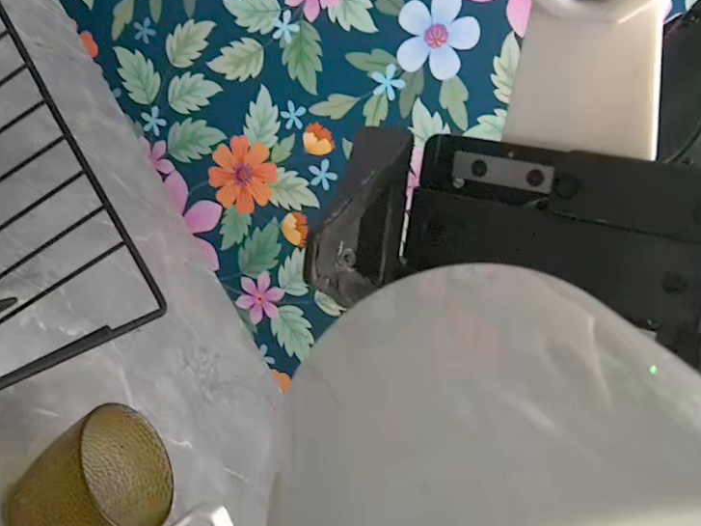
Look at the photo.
Does the gap between the lens and the point at <16, 146> exceed 1.3 metres? Reply YES or NO.
NO

I'd like the distance from the camera to the point at <138, 524>. In metres, please.
0.345 metres

Give me the range from the camera to the point at <99, 102>. In metres, please.
0.696 metres

Camera distance of the point at <590, 436>, in metres?
0.072 metres

If I'm looking through this camera, how far away is the point at <261, 352>, in metres?
0.821 metres

